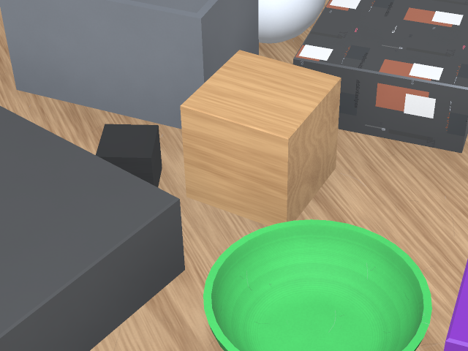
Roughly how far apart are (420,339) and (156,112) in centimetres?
20.2

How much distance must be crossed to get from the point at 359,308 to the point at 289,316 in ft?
0.093

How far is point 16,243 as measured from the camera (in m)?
0.352

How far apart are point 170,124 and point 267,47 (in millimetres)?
92

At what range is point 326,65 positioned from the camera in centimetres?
45.3

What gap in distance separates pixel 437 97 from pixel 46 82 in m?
0.204

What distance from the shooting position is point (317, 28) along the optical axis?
479mm

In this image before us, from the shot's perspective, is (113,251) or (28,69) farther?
(28,69)

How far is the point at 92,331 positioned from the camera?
359mm

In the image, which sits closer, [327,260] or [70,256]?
[70,256]

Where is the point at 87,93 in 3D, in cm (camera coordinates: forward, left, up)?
(49.0, 7.7, 4.3)

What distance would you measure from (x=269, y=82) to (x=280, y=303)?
3.94 inches

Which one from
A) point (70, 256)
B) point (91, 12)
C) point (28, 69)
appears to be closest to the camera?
point (70, 256)

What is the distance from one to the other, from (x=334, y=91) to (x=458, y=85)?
6.4 centimetres

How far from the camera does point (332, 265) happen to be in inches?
15.05

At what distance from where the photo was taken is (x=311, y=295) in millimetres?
378

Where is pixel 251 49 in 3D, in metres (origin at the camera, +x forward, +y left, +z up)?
(0.506, -0.010, 0.068)

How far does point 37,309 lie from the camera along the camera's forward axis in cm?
32.6

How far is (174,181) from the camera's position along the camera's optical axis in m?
0.444

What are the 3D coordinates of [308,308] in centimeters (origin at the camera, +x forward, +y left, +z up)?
(37.3, -3.0, -5.3)

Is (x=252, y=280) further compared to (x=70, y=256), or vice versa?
(x=252, y=280)

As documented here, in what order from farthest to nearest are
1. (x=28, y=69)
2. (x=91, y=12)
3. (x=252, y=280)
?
(x=28, y=69)
(x=91, y=12)
(x=252, y=280)

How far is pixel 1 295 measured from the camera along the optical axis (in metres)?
0.331
